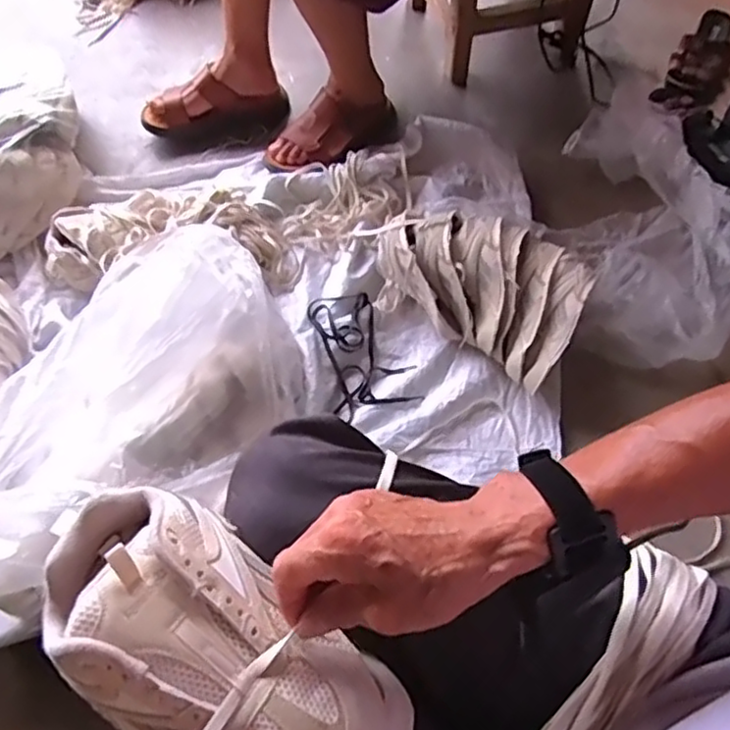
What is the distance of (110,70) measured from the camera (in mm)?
1365

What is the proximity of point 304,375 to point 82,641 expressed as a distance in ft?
2.032

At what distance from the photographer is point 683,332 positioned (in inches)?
39.99

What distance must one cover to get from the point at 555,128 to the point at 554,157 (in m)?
0.177

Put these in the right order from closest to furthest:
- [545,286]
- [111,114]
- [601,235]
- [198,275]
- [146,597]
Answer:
[146,597] < [198,275] < [545,286] < [601,235] < [111,114]

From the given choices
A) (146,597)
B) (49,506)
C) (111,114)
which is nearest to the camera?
(146,597)

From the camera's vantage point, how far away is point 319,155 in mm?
1186

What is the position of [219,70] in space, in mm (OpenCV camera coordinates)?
(-263, -531, 1197)

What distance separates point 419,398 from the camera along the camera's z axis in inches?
39.98

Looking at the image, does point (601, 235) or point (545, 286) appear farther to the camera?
point (601, 235)

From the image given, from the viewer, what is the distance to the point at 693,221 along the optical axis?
1112mm

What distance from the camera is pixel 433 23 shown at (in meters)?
1.406

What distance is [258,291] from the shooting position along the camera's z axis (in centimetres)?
82.4

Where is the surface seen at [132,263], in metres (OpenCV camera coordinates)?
(-0.301, -0.132, 0.863)

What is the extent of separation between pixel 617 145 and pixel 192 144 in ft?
2.612

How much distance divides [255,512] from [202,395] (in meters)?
0.397

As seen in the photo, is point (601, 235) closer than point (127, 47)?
Yes

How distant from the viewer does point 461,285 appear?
3.296 ft

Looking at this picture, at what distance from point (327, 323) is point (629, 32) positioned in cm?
96.3

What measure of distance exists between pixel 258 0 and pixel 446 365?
0.697 m

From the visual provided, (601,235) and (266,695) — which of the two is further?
(601,235)

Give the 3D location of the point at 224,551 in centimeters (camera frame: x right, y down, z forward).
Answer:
(-8.5, 11.3, 40.2)

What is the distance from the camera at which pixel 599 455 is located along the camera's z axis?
1.166 ft
